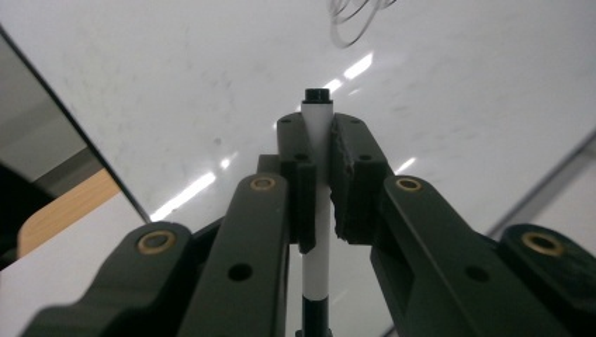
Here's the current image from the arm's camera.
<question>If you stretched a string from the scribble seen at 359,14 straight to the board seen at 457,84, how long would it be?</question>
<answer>8 cm.</answer>
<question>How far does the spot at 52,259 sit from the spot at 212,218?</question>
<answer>28 cm.</answer>
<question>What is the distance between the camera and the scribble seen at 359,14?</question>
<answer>19 cm.</answer>
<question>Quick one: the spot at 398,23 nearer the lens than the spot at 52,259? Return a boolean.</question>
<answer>True</answer>
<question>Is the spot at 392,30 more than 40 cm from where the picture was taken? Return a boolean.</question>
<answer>False</answer>
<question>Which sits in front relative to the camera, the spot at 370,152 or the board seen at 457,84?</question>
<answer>The spot at 370,152.</answer>
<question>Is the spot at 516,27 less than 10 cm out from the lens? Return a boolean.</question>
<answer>False</answer>
